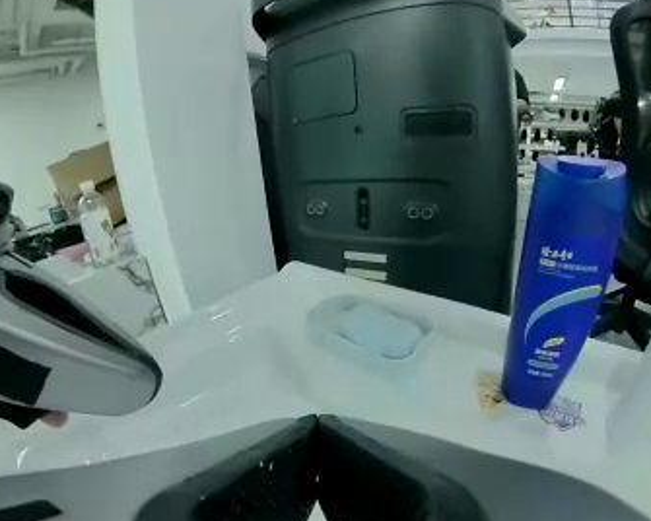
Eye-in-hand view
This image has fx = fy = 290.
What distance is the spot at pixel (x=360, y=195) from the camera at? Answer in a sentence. The spot at pixel (x=360, y=195) lies at roughly 58.5 centimetres from the camera.
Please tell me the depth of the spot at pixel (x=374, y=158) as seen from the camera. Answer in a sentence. The spot at pixel (x=374, y=158) sits 54.6 centimetres from the camera.
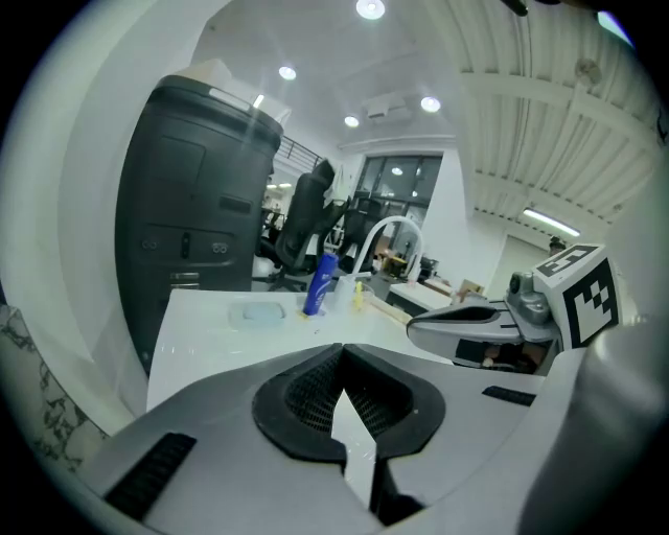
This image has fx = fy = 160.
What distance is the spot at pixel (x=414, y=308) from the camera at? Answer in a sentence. The spot at pixel (x=414, y=308) lies at roughly 106.8 centimetres from the camera.
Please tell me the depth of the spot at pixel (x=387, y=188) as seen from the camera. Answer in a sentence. The spot at pixel (x=387, y=188) sits 600.8 centimetres from the camera.
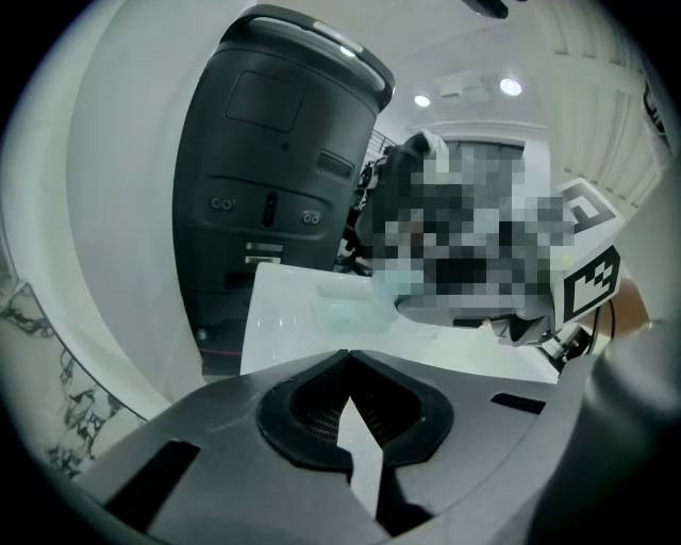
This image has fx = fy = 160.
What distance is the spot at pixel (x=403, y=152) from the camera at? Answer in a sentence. The spot at pixel (x=403, y=152) lies at roughly 73.3 centimetres from the camera.
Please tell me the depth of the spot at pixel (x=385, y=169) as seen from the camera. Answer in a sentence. The spot at pixel (x=385, y=169) sits 80.1 centimetres from the camera.
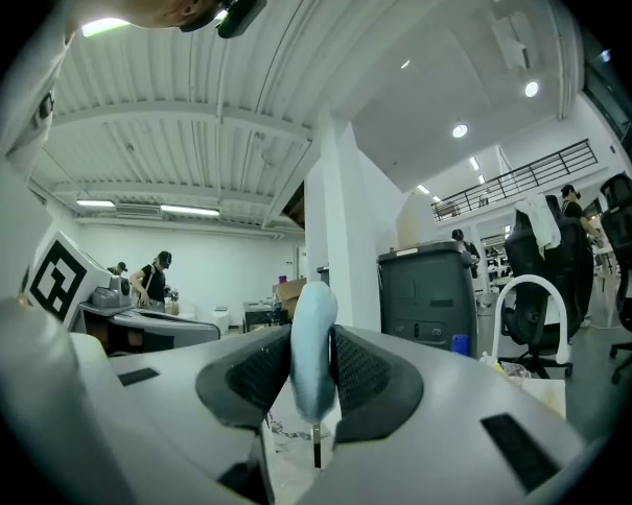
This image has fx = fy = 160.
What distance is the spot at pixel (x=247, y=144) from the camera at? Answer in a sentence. The spot at pixel (x=247, y=144) lies at roughly 171.9 centimetres from the camera.
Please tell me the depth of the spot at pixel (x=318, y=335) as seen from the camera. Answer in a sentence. The spot at pixel (x=318, y=335) sits 8.9 centimetres from the camera.
